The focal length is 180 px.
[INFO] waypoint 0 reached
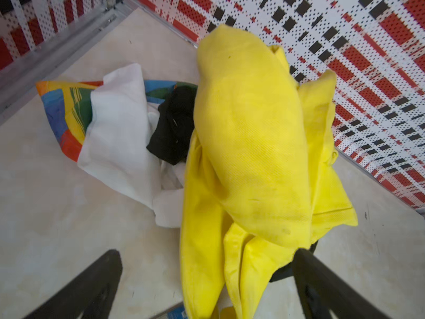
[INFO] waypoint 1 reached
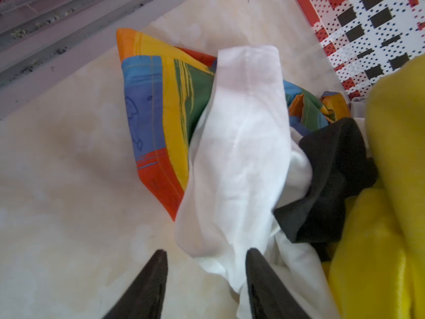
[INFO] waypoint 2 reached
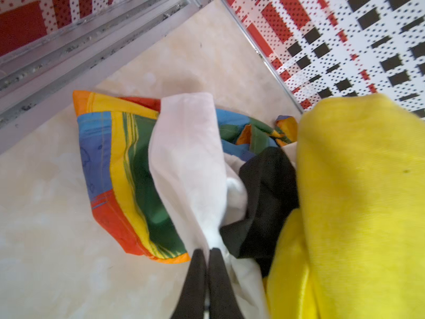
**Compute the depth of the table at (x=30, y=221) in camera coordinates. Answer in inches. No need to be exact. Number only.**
5

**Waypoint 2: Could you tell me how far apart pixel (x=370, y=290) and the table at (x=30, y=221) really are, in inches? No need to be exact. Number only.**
9

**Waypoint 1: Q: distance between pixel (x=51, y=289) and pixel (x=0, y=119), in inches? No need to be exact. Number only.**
4

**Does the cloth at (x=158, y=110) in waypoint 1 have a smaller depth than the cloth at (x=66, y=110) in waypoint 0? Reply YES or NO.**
YES

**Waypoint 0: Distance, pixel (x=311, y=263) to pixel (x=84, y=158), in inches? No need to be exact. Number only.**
8

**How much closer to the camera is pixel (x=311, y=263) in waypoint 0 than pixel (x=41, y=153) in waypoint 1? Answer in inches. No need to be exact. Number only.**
1

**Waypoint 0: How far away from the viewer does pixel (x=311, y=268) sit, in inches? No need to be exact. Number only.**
3

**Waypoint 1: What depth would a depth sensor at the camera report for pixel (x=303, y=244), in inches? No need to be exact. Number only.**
6

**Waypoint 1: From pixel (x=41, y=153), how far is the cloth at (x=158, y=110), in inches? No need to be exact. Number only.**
3

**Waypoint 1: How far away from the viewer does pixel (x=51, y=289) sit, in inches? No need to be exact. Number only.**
4

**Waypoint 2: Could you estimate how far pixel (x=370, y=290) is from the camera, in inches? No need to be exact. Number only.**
4

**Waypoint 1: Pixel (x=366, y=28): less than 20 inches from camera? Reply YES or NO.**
YES

